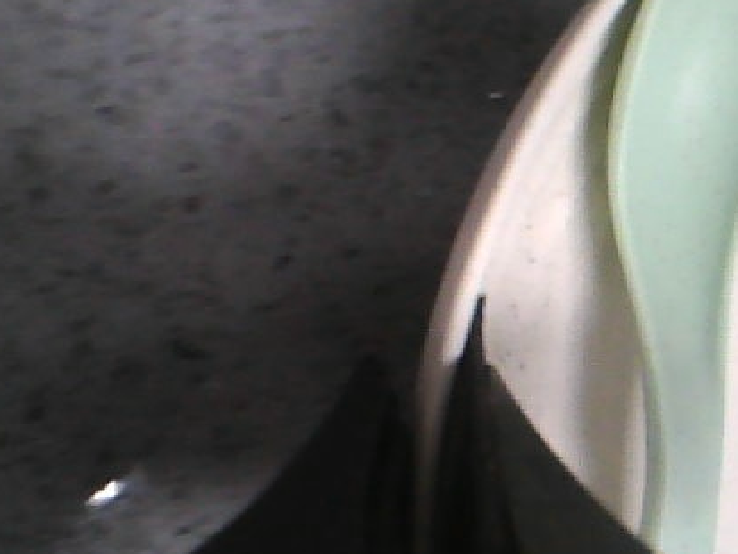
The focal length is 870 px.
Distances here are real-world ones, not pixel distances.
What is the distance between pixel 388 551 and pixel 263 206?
3.02 inches

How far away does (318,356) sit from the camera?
0.167m

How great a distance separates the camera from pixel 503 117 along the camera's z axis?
7.28 inches

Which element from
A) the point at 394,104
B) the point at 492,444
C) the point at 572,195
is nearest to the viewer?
the point at 492,444

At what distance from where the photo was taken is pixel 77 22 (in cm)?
14.2

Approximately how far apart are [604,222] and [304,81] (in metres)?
0.061

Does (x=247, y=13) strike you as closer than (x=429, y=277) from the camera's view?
Yes

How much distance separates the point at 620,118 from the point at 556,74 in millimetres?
19

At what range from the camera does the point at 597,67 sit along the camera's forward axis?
0.469ft

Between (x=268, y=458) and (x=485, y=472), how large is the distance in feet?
0.258

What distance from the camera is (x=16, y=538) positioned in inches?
5.67

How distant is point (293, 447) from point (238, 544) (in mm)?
90

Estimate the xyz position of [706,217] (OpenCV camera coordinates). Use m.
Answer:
(0.064, -0.011, 0.162)

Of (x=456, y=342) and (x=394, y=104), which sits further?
(x=394, y=104)

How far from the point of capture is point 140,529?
0.505 feet

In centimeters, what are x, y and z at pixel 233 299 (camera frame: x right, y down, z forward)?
(-2.4, 0.4, 15.8)

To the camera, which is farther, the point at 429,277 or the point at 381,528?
the point at 429,277

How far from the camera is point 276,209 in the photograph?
0.161 m

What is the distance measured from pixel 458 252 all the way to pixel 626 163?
4.2cm

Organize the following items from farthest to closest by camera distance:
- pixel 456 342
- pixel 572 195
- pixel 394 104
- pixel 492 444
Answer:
pixel 394 104
pixel 572 195
pixel 456 342
pixel 492 444

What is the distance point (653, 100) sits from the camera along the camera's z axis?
14.8 cm

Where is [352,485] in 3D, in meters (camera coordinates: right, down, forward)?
(-0.001, 0.020, 0.088)

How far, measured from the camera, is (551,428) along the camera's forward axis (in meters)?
0.155
